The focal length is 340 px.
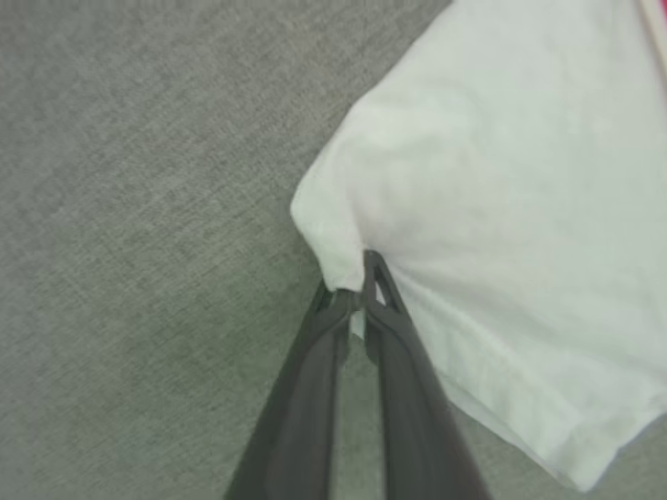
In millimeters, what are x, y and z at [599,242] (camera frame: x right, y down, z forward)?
(74, -2, 90)

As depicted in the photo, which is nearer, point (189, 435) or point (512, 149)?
point (512, 149)

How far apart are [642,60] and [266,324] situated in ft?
0.38

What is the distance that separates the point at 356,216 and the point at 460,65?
4.4 centimetres

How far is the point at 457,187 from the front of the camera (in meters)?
0.09

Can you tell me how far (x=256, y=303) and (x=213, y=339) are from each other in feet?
0.06

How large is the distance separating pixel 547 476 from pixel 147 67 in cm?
17.5

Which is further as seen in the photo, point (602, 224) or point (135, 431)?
point (135, 431)

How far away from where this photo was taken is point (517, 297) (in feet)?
0.30

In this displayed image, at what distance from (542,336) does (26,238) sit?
14.9 cm

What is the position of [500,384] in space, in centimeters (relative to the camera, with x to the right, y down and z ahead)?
(5.2, 4.2, 10.4)

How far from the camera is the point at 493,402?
0.343 feet

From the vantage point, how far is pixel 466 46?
0.07 metres

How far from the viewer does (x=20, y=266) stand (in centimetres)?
9.4

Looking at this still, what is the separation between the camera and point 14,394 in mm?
107

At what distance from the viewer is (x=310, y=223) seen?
0.288 ft

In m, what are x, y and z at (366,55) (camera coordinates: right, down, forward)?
(0.008, -0.045, 0.076)

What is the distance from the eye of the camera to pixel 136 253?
0.09 m

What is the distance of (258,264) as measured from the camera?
0.300 ft

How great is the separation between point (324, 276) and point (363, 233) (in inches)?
0.61

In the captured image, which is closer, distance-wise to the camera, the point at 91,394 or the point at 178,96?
the point at 178,96
